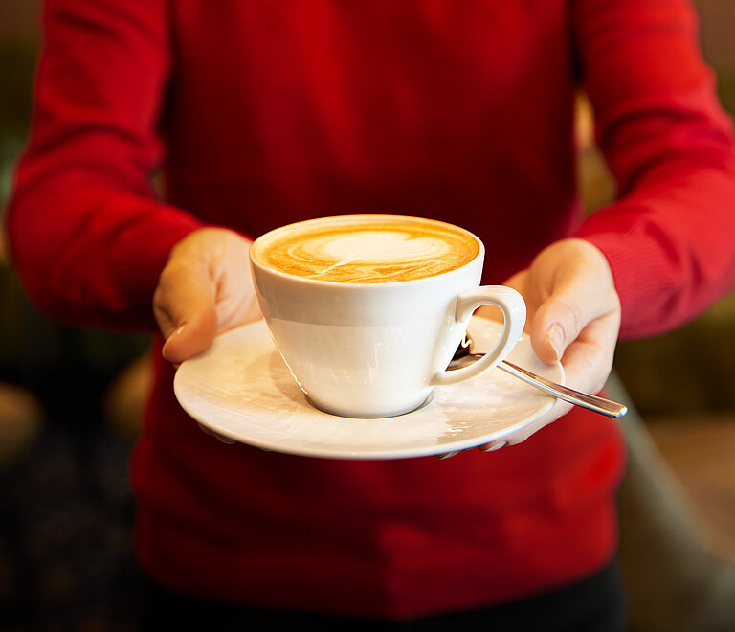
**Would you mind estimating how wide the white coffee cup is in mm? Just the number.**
108

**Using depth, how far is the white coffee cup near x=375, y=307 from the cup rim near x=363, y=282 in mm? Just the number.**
12

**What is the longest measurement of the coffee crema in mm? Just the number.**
96

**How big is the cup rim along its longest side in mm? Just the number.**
97

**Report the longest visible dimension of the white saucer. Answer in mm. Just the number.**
147

